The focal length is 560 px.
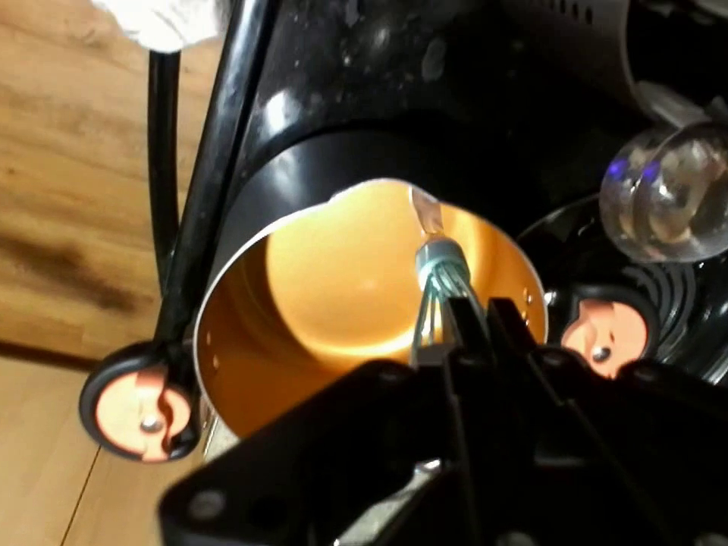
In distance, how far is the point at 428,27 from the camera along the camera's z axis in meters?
0.388

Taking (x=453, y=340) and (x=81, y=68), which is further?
(x=81, y=68)

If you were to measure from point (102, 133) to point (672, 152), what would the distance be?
139.3 cm

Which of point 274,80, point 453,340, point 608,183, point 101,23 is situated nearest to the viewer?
point 453,340

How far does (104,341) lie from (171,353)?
4.925 feet

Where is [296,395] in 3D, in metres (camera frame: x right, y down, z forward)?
(-0.055, 0.099, 0.453)

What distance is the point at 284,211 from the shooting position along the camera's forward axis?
0.972 feet

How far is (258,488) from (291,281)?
38.1 cm

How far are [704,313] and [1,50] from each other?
1.424 meters

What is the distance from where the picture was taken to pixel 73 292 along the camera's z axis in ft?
5.163

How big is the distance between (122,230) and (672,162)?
1486mm

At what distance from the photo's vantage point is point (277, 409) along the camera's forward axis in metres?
0.427

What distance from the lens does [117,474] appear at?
1.328 metres

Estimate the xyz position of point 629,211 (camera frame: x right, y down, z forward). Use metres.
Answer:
(0.117, -0.027, 0.244)

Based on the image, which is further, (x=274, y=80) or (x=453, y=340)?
(x=274, y=80)

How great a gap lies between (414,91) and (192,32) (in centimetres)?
17.5

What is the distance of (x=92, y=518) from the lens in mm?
1221

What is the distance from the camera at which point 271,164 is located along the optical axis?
0.381 meters

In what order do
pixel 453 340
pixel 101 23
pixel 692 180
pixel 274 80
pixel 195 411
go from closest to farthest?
pixel 453 340, pixel 692 180, pixel 195 411, pixel 274 80, pixel 101 23

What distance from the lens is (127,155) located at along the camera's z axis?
4.593 feet

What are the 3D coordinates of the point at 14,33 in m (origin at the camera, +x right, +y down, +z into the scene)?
(-0.753, -0.517, 1.222)

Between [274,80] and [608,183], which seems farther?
[274,80]

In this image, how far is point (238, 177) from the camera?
0.426 metres
